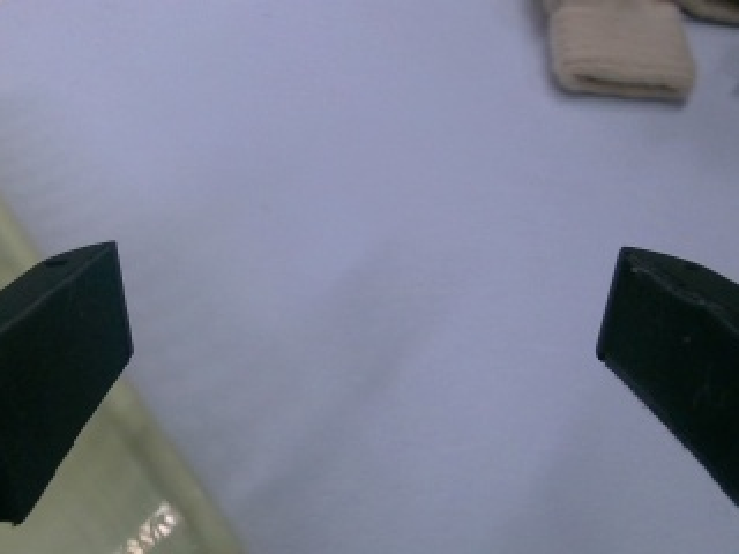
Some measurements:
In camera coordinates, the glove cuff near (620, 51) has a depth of 275 mm.
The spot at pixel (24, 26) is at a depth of 290 mm.
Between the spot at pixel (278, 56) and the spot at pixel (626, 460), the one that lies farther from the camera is the spot at pixel (278, 56).
